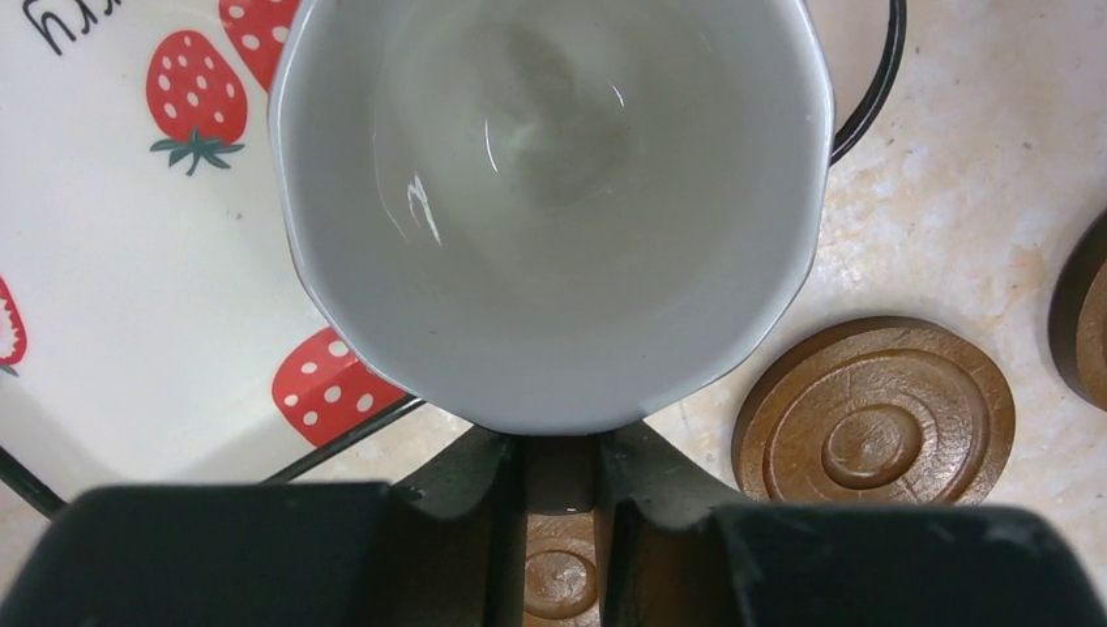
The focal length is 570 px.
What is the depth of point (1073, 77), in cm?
18.6
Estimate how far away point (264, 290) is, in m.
0.204
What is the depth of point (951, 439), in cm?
22.5
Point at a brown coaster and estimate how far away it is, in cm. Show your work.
Position in the image: (877, 412)
Edge pixels: (740, 410), (1013, 410)
Apparent size = 1013 - 740 = 273 px
Real size ≈ 10.6 cm
Distance from the camera = focal length * real size / apparent size = 570 * 10.6 / 273 = 22.1 cm
